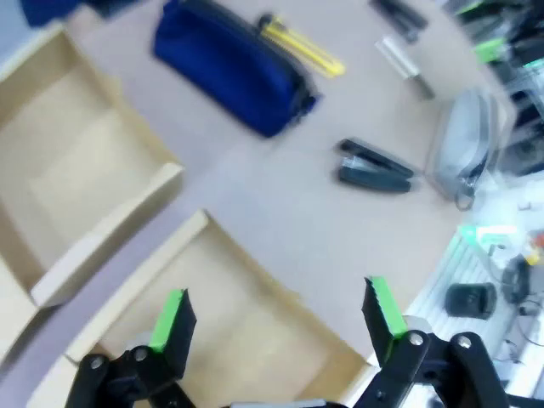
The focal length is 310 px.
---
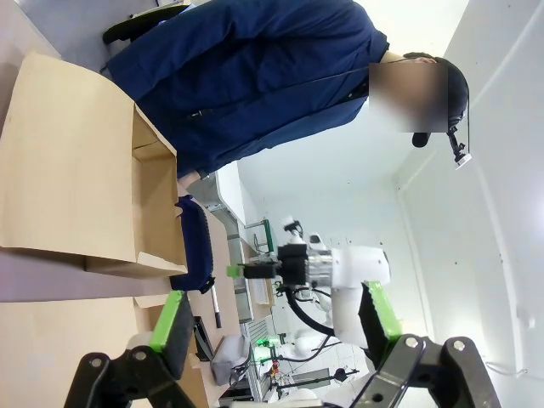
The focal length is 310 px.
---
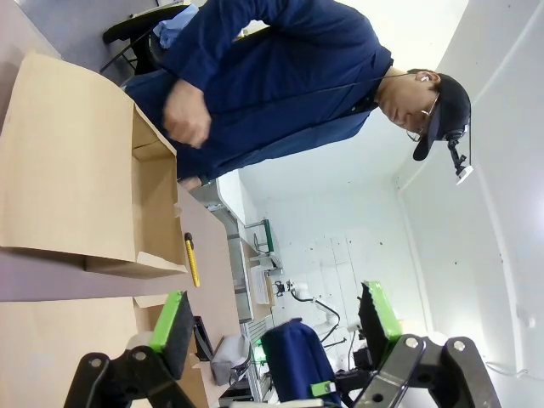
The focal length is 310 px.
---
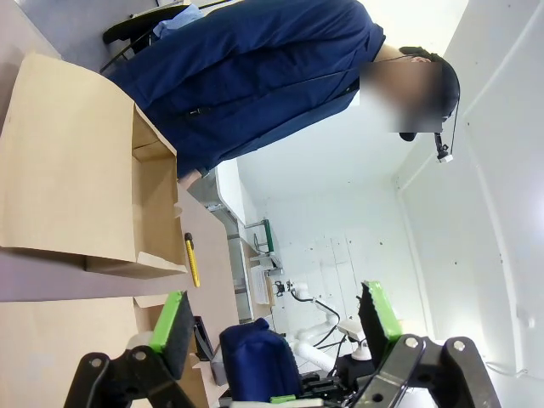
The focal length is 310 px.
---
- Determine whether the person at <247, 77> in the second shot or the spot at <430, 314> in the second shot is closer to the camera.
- The person at <247, 77> in the second shot.
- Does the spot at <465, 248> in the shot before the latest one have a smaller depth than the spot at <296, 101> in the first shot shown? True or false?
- False.
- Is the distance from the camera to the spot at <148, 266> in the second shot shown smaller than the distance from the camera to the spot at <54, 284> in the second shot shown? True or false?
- False.
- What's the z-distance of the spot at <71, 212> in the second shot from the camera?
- 25.9 cm.
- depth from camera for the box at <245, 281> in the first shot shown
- 33.9 cm.
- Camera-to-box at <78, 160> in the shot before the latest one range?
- 28.3 cm.
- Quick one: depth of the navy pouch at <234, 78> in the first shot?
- 33.0 cm.
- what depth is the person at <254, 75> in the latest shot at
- 64.9 cm.
